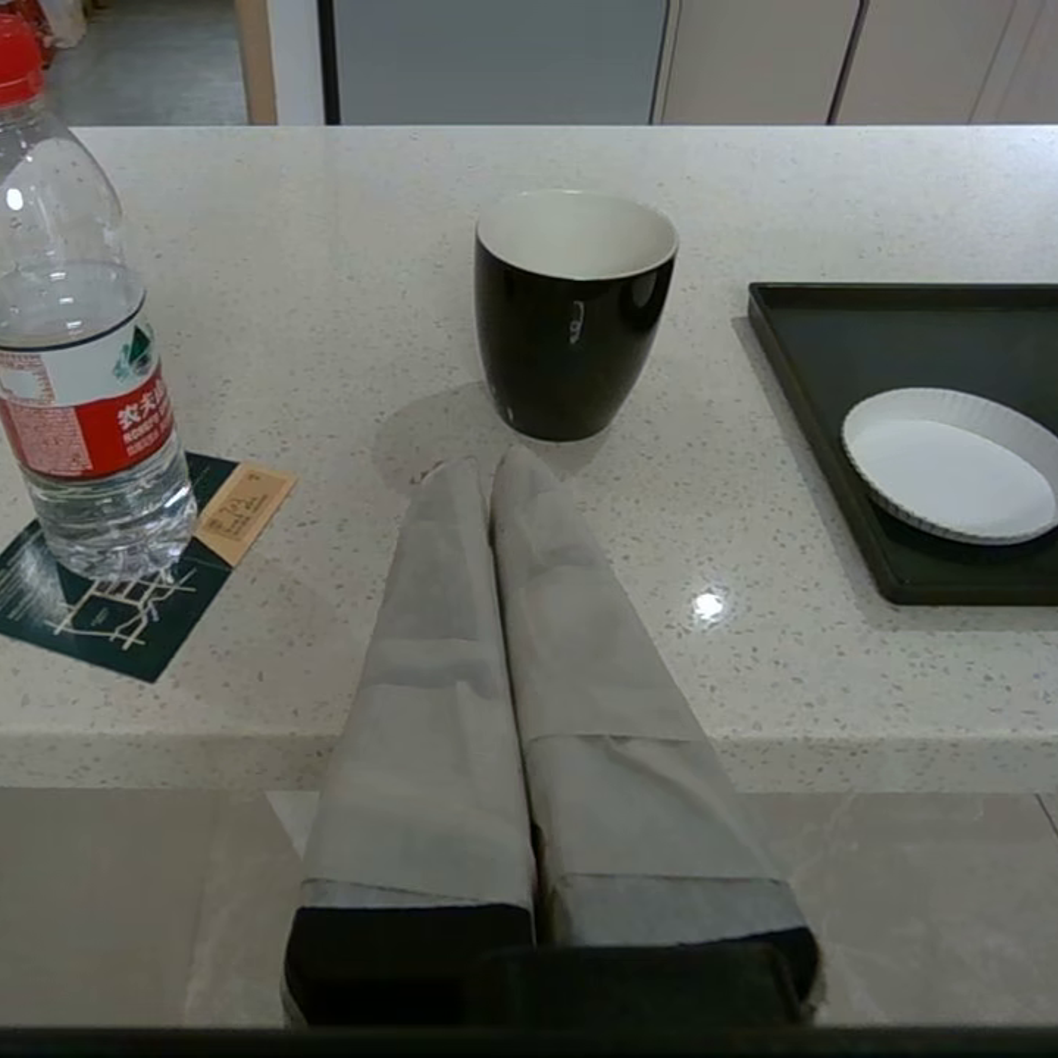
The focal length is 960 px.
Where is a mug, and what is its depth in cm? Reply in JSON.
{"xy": [576, 247], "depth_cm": 46.9}
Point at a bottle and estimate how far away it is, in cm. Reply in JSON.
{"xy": [27, 210], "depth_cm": 29.8}
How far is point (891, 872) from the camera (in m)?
1.170
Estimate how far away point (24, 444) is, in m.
0.348
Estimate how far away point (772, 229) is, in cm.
63.8
